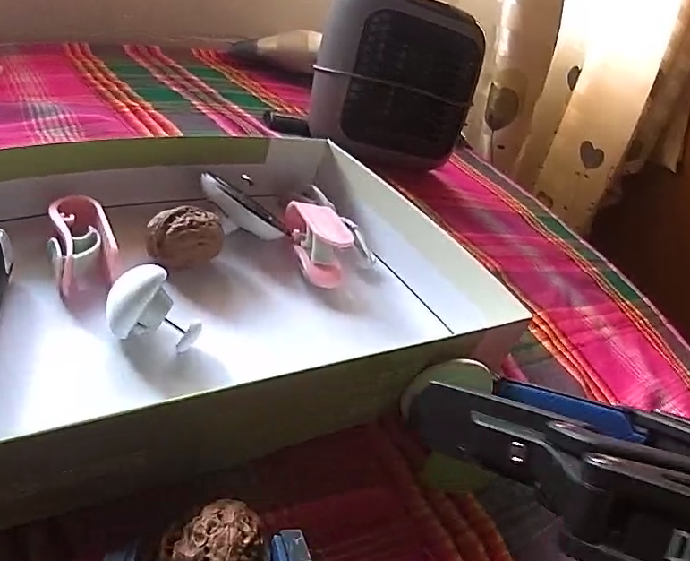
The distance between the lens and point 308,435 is 6.2 inches.
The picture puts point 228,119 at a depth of 15.3 inches.
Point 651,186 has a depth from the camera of 38.4 inches.
